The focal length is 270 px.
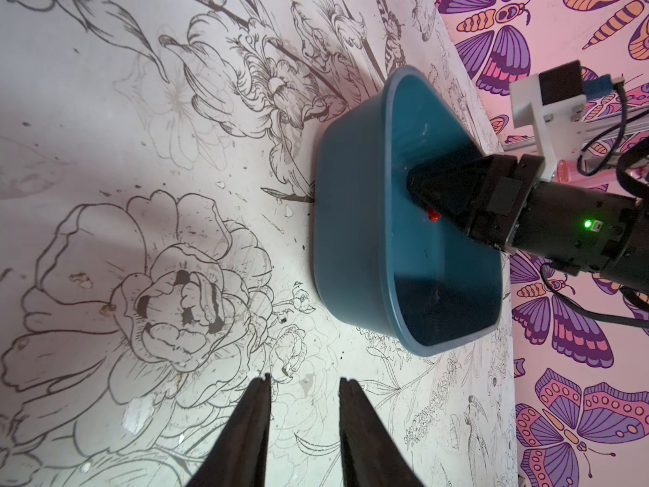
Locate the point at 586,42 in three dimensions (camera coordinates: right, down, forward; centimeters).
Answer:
(44.2, -31.9, 49.2)

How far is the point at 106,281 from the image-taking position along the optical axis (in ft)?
0.338

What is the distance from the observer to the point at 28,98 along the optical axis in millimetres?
89

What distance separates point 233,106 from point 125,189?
73 mm

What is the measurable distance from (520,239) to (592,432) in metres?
0.625

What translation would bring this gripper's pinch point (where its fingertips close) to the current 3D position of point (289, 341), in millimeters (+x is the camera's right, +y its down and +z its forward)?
(-16, 9, 75)

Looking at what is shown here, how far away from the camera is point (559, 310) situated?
25.41 inches

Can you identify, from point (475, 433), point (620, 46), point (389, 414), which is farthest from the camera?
point (620, 46)

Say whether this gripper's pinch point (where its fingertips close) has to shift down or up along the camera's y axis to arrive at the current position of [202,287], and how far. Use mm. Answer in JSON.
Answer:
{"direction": "up", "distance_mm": 29}

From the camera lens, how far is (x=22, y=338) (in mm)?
85

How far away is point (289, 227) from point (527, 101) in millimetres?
208

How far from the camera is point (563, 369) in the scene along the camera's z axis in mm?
622

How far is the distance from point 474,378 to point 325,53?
1.482ft

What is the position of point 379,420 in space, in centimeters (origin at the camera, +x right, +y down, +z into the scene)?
(1.4, 4.5, 7.6)

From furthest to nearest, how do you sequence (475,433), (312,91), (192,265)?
(475,433) → (312,91) → (192,265)

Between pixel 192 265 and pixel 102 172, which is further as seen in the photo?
pixel 192 265

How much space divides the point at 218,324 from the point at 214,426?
0.151 feet

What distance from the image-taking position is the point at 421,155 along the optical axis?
0.256m

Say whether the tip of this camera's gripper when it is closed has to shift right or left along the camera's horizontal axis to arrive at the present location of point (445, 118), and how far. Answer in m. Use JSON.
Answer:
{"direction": "right", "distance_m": 0.097}

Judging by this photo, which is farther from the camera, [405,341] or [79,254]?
[405,341]

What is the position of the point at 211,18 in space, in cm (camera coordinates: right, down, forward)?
(-6.3, -11.7, 14.5)

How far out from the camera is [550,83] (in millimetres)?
215

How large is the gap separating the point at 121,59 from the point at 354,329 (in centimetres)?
20.7

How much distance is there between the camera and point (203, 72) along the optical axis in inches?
5.47

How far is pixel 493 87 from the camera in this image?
0.583 metres

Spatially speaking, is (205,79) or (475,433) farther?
(475,433)

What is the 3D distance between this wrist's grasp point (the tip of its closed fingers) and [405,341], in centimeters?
6.4
